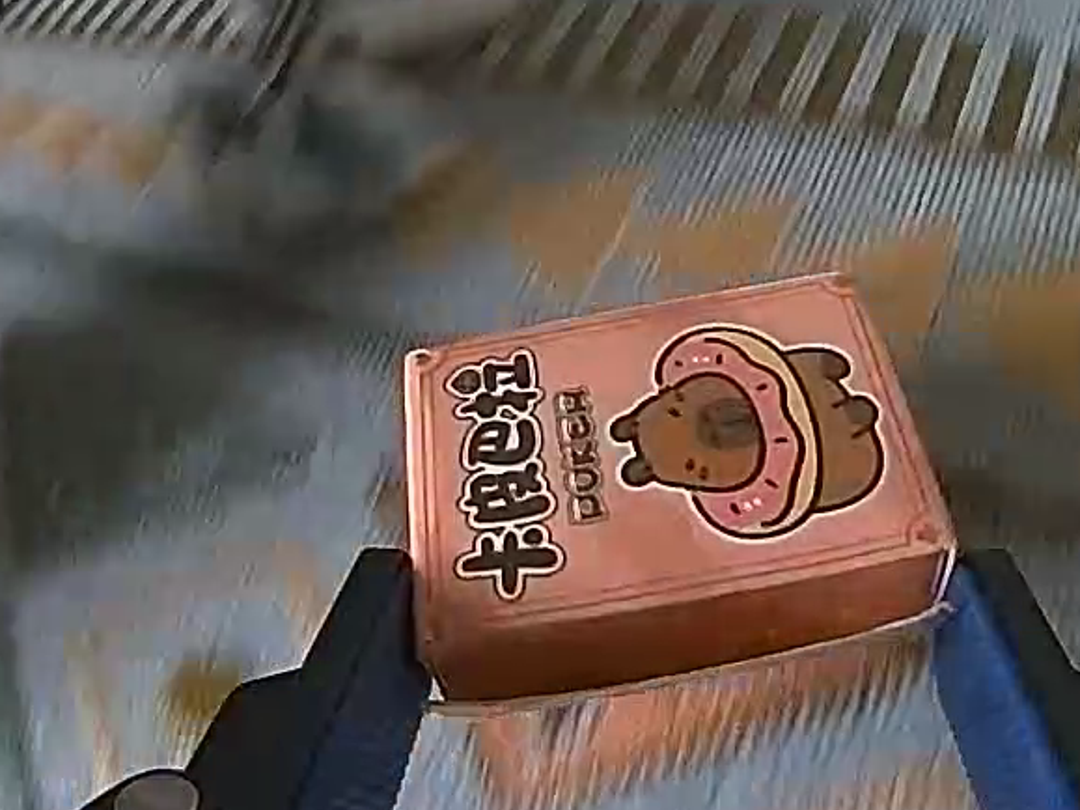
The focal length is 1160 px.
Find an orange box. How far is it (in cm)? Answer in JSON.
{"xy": [676, 488], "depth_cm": 11.2}
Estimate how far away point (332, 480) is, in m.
0.169
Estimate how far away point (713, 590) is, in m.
0.104
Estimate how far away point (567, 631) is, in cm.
10.4
